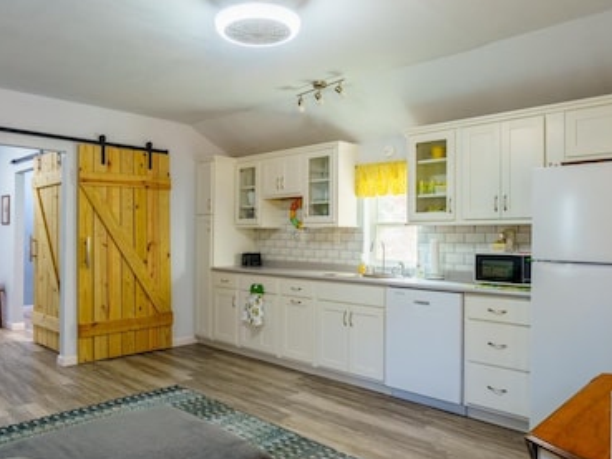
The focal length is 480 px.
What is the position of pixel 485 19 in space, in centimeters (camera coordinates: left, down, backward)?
(-107, -126, -292)

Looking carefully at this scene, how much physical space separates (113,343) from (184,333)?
91 cm

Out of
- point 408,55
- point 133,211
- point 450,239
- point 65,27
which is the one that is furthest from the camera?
point 133,211

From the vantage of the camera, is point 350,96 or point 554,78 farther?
point 350,96

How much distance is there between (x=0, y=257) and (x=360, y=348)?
5.58 meters

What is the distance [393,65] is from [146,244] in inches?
127

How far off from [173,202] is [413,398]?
134 inches

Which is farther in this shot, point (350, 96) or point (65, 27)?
point (350, 96)

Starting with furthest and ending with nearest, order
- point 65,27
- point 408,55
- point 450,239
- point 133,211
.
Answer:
1. point 133,211
2. point 450,239
3. point 408,55
4. point 65,27

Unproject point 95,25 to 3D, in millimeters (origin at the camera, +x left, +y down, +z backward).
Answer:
(1329, -1280, -2951)

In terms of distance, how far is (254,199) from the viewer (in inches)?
218

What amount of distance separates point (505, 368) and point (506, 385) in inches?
4.4

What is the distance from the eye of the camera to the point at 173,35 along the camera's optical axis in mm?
3114

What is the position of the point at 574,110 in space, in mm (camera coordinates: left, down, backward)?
(-1811, -807, -3324)

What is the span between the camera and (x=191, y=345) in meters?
5.60

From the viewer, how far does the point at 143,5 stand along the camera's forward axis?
8.84 ft

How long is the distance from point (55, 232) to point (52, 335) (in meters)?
1.15

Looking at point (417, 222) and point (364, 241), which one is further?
point (364, 241)

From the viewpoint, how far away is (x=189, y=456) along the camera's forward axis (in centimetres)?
179

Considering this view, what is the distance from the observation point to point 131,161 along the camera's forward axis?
16.8 ft

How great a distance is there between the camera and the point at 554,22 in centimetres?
298

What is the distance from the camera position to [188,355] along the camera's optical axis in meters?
5.14

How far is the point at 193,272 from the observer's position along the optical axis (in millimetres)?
5765
